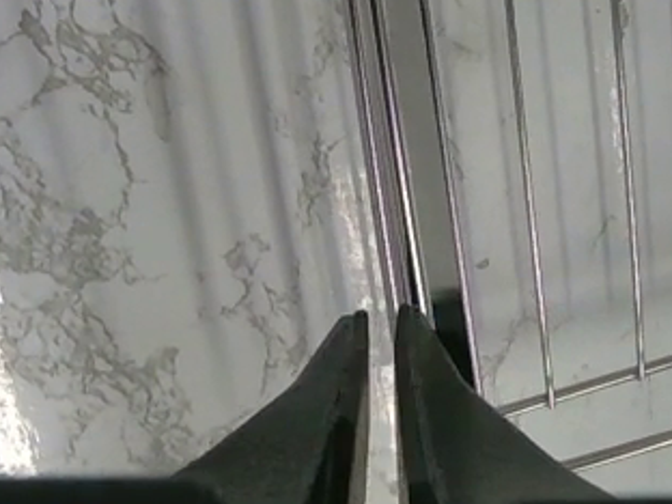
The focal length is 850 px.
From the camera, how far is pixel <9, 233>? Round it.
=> Approx. 21 cm.
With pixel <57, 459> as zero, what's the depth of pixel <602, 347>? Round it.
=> Approx. 4 cm.
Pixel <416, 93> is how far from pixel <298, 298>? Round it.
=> Approx. 6 cm.
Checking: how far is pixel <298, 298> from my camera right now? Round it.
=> Approx. 24 cm.
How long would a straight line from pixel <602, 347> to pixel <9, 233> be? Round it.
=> Approx. 18 cm.
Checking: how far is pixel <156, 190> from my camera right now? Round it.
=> Approx. 22 cm.
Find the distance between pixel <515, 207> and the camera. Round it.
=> Approx. 25 cm.
